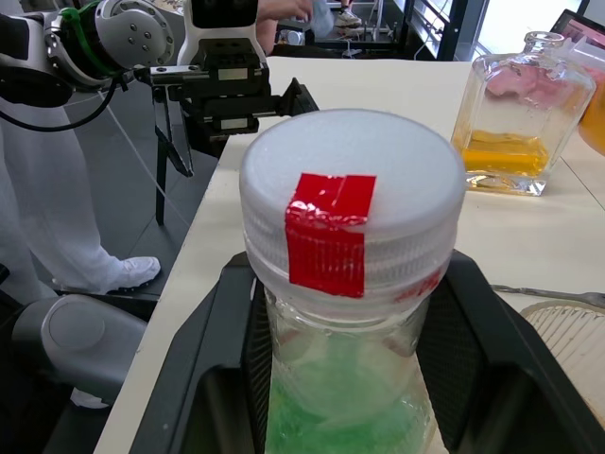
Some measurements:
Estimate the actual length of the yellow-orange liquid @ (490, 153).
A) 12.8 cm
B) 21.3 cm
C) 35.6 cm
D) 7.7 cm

D

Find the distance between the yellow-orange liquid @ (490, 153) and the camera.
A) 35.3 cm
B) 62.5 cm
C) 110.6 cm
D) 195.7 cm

A

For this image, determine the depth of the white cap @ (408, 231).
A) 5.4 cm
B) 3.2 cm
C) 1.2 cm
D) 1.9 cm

A

